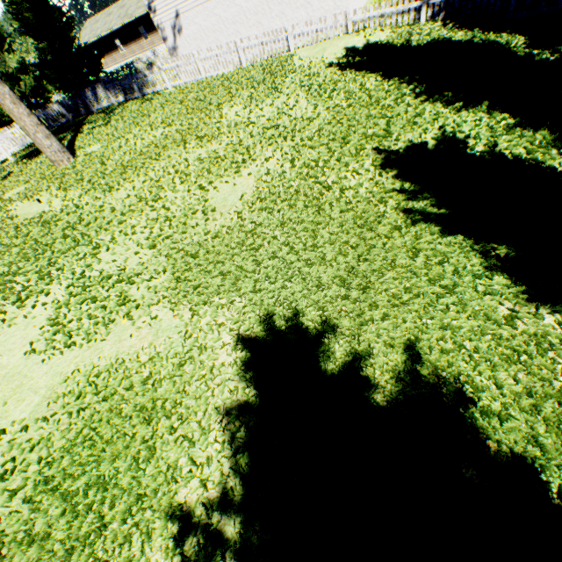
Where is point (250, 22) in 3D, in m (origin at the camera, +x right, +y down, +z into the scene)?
(-1.49, -12.74, 13.84)

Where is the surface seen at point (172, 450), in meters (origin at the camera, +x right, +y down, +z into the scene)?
(-1.14, 1.79, 2.96)

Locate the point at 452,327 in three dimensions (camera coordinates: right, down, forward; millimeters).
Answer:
(1958, 536, 3205)

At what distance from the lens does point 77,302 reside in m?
4.92

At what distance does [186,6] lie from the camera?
1419cm

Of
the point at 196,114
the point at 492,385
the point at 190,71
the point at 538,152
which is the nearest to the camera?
the point at 492,385

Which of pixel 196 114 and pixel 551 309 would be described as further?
pixel 196 114

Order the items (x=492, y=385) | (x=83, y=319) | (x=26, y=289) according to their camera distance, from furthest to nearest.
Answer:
(x=26, y=289) → (x=83, y=319) → (x=492, y=385)

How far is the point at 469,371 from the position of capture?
296cm

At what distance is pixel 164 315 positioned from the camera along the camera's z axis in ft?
13.9

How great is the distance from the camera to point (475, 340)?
10.1 ft

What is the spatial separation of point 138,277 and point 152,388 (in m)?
2.22

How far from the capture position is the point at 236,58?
13.8 m

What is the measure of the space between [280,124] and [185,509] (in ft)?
26.6

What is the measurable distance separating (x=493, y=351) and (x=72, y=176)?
12.8 m

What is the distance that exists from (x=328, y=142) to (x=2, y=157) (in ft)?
72.6

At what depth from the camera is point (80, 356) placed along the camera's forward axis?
4125 millimetres

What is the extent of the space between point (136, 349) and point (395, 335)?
3474 millimetres

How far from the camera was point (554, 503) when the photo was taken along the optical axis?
2.21 metres

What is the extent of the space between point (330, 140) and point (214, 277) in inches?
170

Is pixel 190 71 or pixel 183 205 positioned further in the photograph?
pixel 190 71

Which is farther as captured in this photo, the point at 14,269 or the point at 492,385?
the point at 14,269

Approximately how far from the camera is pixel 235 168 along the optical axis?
6625 millimetres
